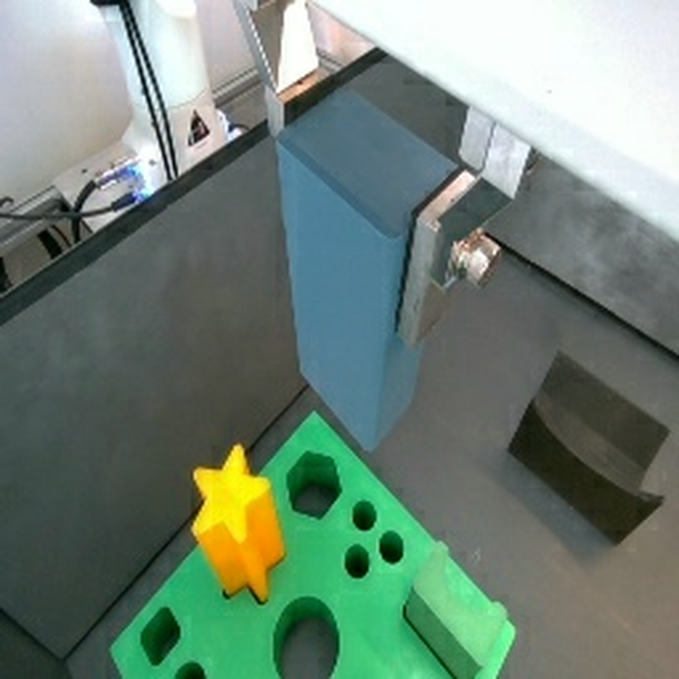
(1) which of point <25, 537> and point <253, 208> does the camera see from farther away
Return JSON.
Solution: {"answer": "point <253, 208>"}
(2) Of point <624, 598> and point <621, 263>, which is a longer way from the camera? Return JSON.
Solution: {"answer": "point <621, 263>"}
(3) Estimate the true distance between point <624, 598> and point <253, 208>. Give it in centimeters. A rough figure will do. Return JSON.
Solution: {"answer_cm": 47}
